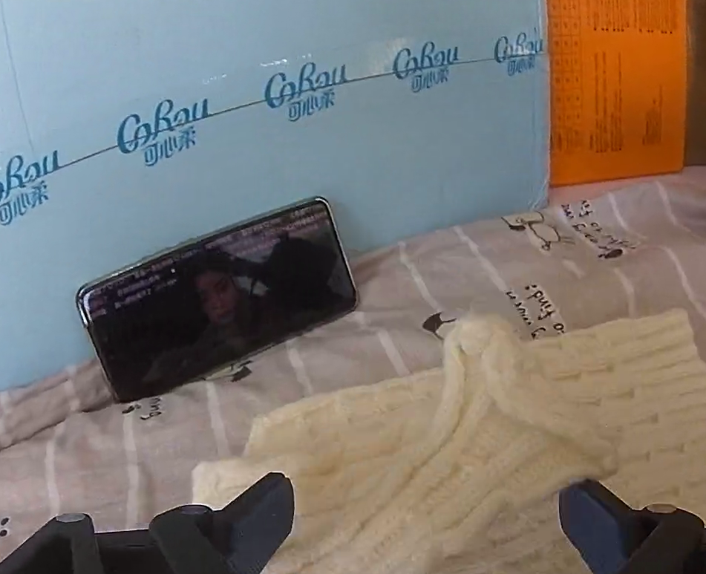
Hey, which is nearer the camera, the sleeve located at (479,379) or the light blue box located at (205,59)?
Checking the sleeve located at (479,379) against the light blue box located at (205,59), the one with less depth is the sleeve.
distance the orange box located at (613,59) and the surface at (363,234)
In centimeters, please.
Measured point to point, the orange box located at (613,59) and the surface at (363,234) are 30.9 cm apart.
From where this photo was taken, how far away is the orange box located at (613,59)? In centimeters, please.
Looking through the camera, the orange box located at (613,59) is about 45.4 cm away.
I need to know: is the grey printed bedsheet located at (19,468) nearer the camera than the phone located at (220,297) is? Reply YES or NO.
YES.
